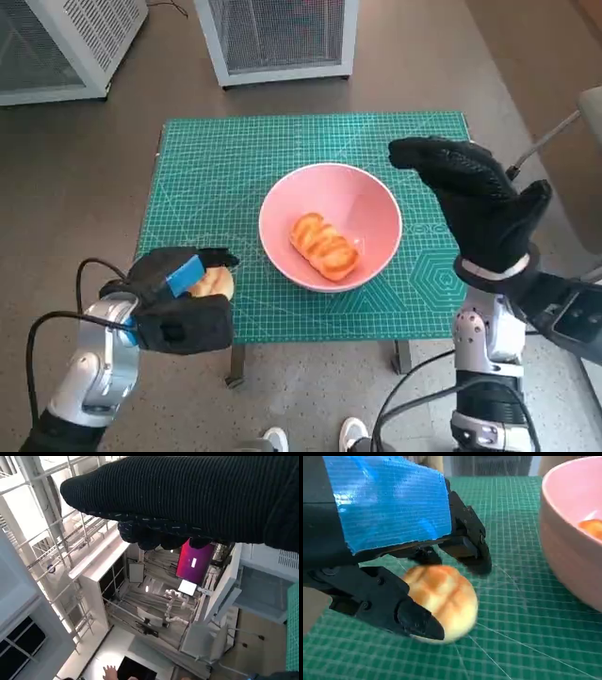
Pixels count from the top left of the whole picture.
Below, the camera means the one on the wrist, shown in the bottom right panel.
Operator: What's the depth to the bun at (443, 595)? [inches]
Robot: 5.6 in
Operator: The spot at (542, 494): less than 4.3 in from camera? True or false?
Robot: false
Operator: Depth estimate for the spot at (350, 652), please. [inches]
Robot: 6.4 in
Operator: What depth does the camera see the spot at (431, 475) at? [inches]
Robot: 3.0 in
